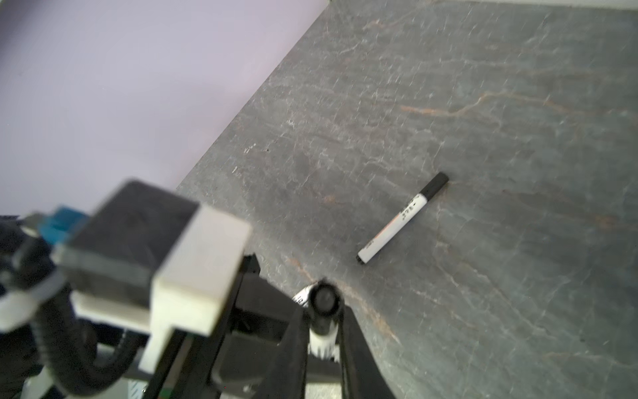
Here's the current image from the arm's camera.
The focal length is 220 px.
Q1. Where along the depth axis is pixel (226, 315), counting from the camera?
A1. 4.9 inches

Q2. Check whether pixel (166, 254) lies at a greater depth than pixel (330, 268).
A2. No

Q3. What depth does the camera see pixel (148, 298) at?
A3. 2.8 inches

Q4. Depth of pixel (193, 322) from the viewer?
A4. 2.9 inches

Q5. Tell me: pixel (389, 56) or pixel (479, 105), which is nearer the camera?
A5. Pixel (479, 105)

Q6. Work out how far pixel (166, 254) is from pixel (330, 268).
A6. 9.6 inches

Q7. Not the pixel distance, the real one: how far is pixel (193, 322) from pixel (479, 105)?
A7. 13.4 inches

